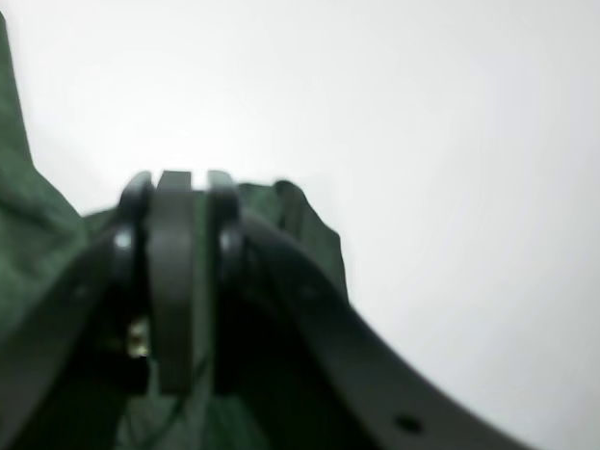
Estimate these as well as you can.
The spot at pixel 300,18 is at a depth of 0.239 meters.
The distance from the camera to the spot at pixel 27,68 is 0.218 meters.
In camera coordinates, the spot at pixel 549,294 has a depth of 0.220 meters.
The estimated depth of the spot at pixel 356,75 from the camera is 0.236 meters.
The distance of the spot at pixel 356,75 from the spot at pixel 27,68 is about 0.144 meters.
